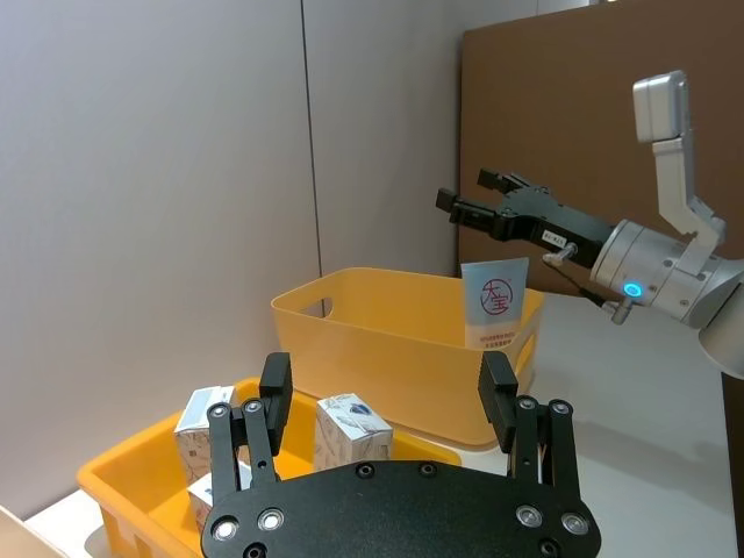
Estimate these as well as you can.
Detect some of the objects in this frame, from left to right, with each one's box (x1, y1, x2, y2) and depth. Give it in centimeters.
1. yellow plastic basket: [78, 379, 460, 558]; 37.8 cm
2. small white box: [174, 386, 236, 485]; 33.7 cm
3. small white box: [188, 460, 252, 531]; 27.5 cm
4. yellow plastic basket: [272, 269, 544, 446]; 46.0 cm
5. small white box: [314, 394, 393, 471]; 32.6 cm
6. white squeeze tube: [462, 258, 529, 350]; 47.5 cm

